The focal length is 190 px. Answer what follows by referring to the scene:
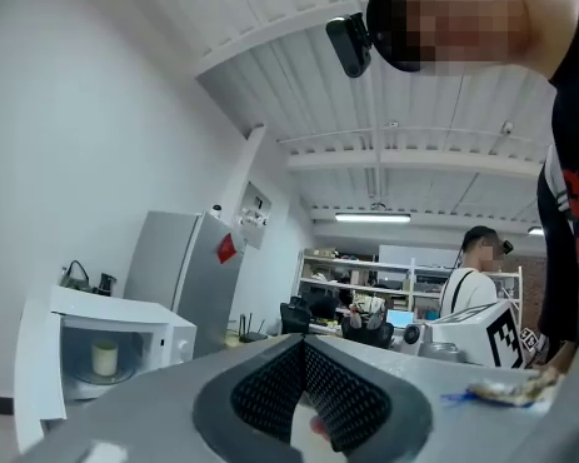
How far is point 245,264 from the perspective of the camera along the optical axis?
1969 mm

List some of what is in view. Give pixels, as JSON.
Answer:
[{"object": "microwave", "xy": [125, 348]}]

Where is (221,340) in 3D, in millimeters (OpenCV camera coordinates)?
(-493, 752, 1194)

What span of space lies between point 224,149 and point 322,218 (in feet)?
7.915

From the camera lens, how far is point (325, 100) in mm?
1608

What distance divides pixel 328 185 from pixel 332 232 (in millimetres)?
1172

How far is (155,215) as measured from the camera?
115.4 cm

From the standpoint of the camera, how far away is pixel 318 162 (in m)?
2.274

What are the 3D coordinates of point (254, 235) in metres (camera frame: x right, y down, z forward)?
(-0.378, 0.045, 2.045)

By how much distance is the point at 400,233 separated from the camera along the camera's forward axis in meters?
3.209

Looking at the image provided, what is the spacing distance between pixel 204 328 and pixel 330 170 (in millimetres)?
2410

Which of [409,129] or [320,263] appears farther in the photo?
[320,263]

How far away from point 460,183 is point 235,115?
9.750ft

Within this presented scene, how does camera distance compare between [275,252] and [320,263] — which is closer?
[275,252]

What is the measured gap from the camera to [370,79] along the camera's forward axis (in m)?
1.107

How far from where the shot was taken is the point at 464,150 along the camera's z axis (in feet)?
4.785

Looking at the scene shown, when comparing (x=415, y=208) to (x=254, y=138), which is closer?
(x=254, y=138)

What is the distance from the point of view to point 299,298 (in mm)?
2381
